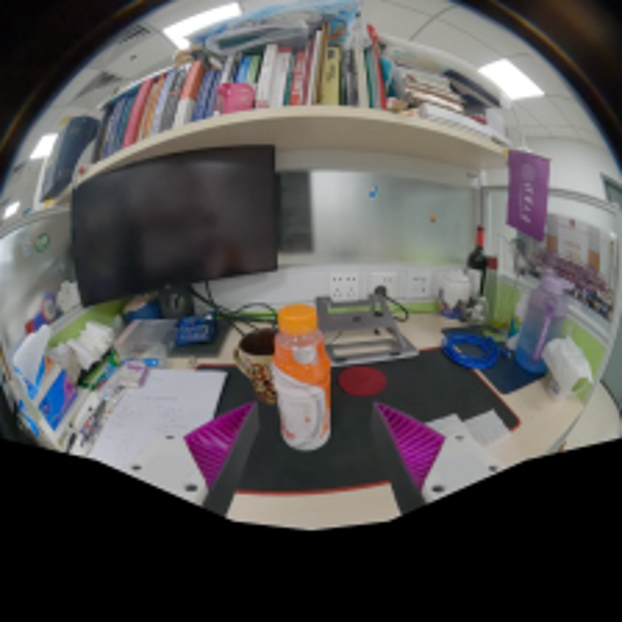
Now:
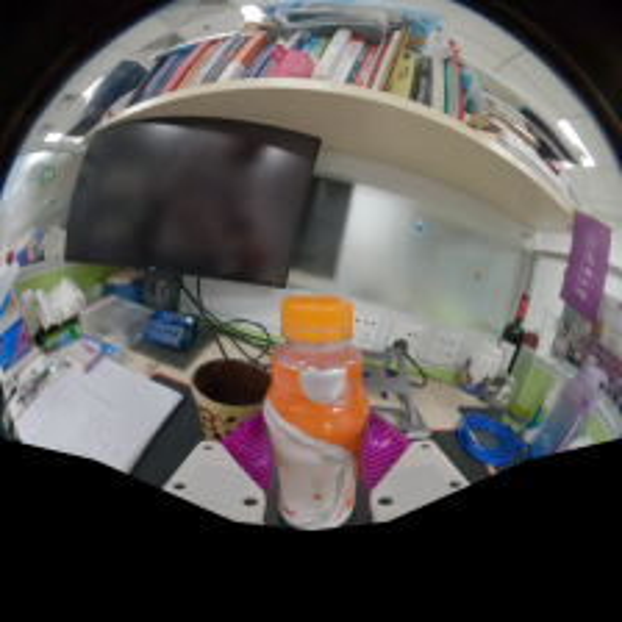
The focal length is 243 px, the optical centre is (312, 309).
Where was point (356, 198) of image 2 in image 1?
[314, 182]
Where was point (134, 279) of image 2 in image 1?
[149, 300]
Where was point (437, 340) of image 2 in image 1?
[410, 279]
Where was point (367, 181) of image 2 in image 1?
[321, 166]
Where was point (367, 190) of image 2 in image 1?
[322, 173]
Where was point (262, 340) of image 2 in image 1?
[270, 315]
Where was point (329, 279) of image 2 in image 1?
[309, 252]
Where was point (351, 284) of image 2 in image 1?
[329, 251]
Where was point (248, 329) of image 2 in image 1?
[256, 310]
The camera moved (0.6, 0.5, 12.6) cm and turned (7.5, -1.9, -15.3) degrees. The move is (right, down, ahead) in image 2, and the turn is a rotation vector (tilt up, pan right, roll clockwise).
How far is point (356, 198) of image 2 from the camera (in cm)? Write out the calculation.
Match in image 1: (314, 182)
Lens distortion: too large to triangulate
Depth ≈ 48.6 cm
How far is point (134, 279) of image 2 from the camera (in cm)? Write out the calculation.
Match in image 1: (149, 300)
Lens distortion: too large to triangulate
Depth ≈ 46.8 cm
